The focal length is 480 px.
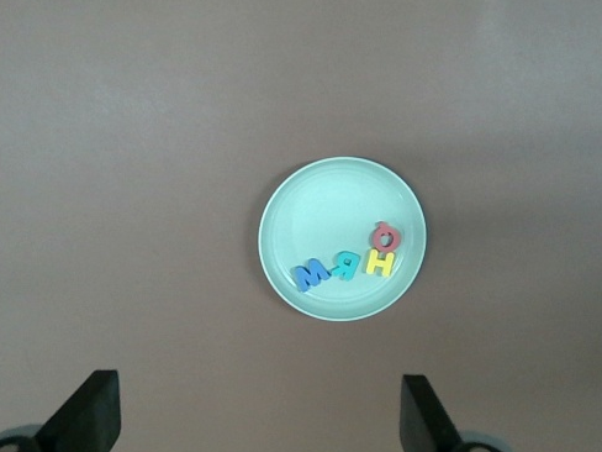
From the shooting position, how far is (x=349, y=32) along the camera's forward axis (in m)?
0.550

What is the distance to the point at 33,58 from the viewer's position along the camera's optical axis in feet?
1.753

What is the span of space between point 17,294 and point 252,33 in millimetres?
428

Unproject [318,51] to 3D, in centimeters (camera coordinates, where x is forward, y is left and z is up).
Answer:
(55.2, -2.1, 20.3)

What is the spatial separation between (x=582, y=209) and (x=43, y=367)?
0.715m

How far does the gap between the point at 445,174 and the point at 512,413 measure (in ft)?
1.124

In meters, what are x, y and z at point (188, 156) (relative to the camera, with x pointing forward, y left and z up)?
(0.566, 0.134, 0.083)

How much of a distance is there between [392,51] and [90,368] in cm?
54.4

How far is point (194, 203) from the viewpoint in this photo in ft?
1.893

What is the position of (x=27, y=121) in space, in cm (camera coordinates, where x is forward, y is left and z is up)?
(54.7, 31.9, 12.2)

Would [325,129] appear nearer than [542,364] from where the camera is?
Yes

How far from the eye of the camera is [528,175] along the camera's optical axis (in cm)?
59.4

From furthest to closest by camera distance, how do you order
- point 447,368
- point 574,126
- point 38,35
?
1. point 447,368
2. point 574,126
3. point 38,35

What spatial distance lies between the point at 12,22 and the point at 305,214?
1.309 feet

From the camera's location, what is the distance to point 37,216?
0.569 m

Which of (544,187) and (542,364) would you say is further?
(542,364)

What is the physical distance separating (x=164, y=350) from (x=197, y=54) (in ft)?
1.202

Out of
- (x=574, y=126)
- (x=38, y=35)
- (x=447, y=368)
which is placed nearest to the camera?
(x=38, y=35)

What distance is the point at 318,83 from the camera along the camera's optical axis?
21.99 inches

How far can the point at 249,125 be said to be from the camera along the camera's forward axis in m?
0.563

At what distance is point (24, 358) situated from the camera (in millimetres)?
602

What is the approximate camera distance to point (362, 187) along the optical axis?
0.581m

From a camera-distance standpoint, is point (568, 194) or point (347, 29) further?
point (568, 194)
